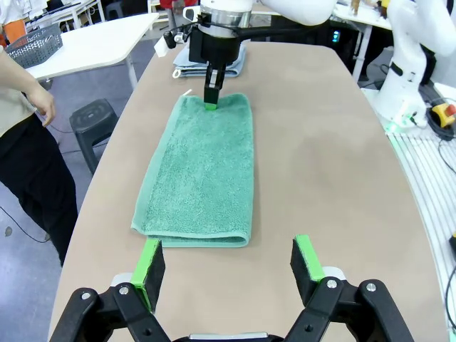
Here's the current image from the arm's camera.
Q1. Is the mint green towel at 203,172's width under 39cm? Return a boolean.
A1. True

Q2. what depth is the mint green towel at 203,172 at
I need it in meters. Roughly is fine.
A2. Depth: 0.43m.

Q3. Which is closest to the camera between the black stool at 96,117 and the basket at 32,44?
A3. Should be the basket.

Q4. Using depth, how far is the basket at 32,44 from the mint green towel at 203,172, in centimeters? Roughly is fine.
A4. Best guess: 119cm.

